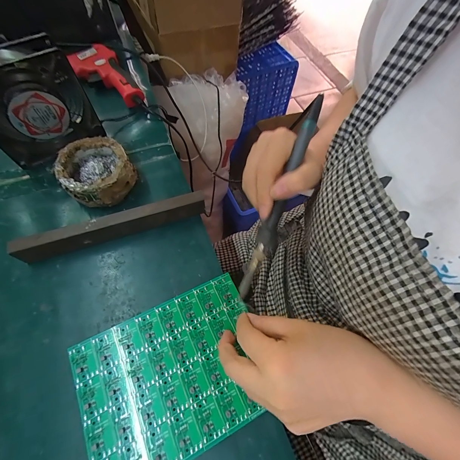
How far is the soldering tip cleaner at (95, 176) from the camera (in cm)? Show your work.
Edges: (54, 171), (137, 171)
Physical size across the line of sight ~ 10.6 cm
Apparent size = 137 - 54 = 83 px
Focal length ~ 240 px
Distance from the camera = focal length * physical size / apparent size = 240 * 10.6 / 83 = 30.7 cm
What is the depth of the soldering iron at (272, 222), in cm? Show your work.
Edges: (315, 98), (245, 299)
Physical size across the line of sight ~ 19.9 cm
Apparent size = sqrt((315 - 245)**2 + (299 - 98)**2) = 213 px
Distance from the camera = focal length * physical size / apparent size = 240 * 19.9 / 213 = 22.4 cm
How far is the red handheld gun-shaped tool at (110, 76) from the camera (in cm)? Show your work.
Edges: (90, 47), (133, 107)
Physical size across the line of sight ~ 12.5 cm
Apparent size = sqrt((133 - 90)**2 + (107 - 47)**2) = 74 px
Distance from the camera = focal length * physical size / apparent size = 240 * 12.5 / 74 = 40.5 cm
